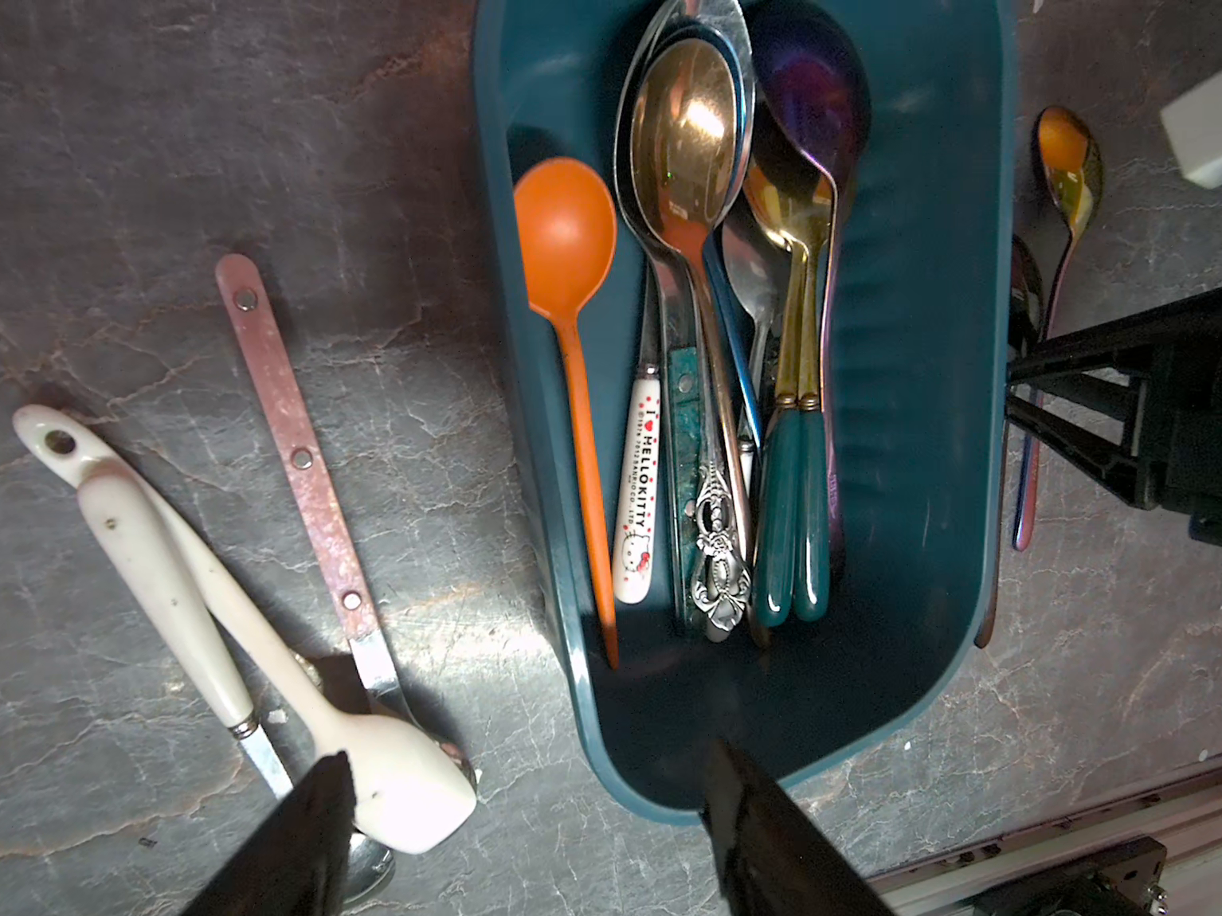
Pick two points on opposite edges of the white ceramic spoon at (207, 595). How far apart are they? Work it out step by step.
Real span ≈ 18.0 cm
Edge pixels: (20, 409), (447, 835)
Span in pixels = √((447 - 20)² + (835 - 409)²) = 603 px
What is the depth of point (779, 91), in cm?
17.0
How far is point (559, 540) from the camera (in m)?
0.136
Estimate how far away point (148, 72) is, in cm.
14.6
